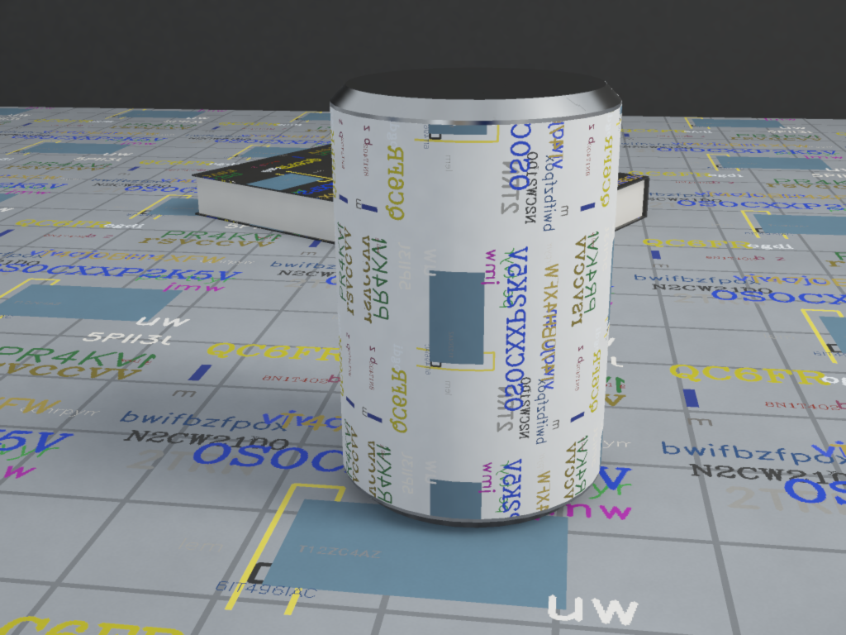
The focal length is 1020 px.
A straight line from the spot at pixel 440,446 to the can @ 474,287 would be 0.043 metres long.
The distance separating the spot at pixel 139,111 and the spot at pixel 591,270 is roughly 0.792 metres.
The real-world distance between the spot at pixel 510,353 and the spot at pixel 226,631 is approximately 0.091 metres.
Depth-wise, of the spot at pixel 139,111 and the spot at pixel 440,446, the nearer is the spot at pixel 440,446.
The distance between the lens and the can @ 474,287 is 0.240 metres.
